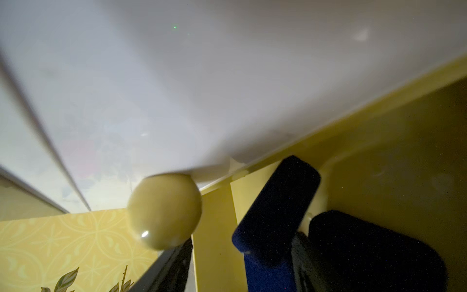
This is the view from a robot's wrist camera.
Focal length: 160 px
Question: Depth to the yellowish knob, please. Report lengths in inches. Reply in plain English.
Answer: Depth: 2.4 inches.

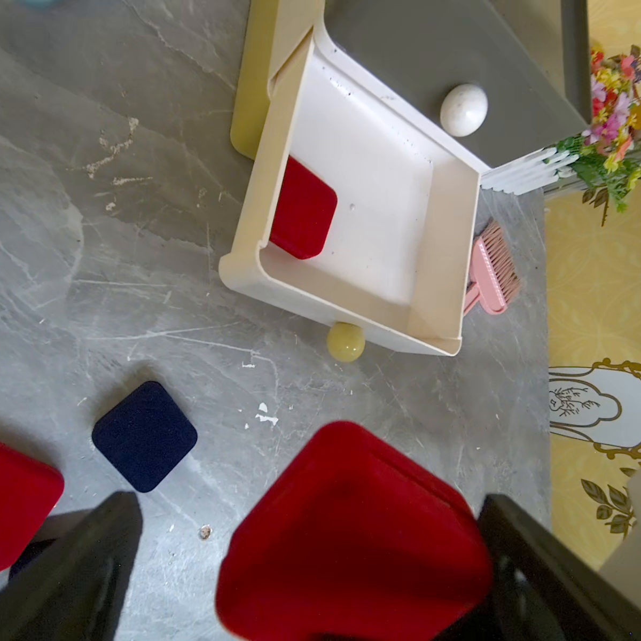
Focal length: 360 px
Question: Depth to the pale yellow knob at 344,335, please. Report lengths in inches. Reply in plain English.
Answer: Depth: 10.2 inches.

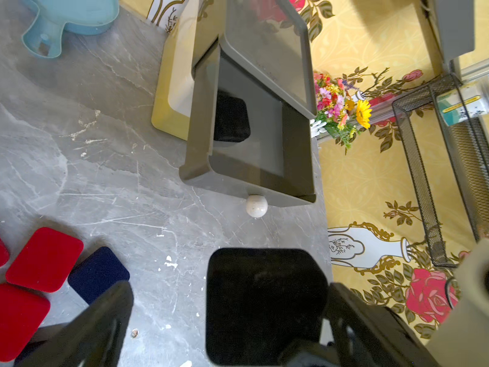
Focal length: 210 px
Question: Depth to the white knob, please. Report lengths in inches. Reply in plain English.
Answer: Depth: 10.0 inches.

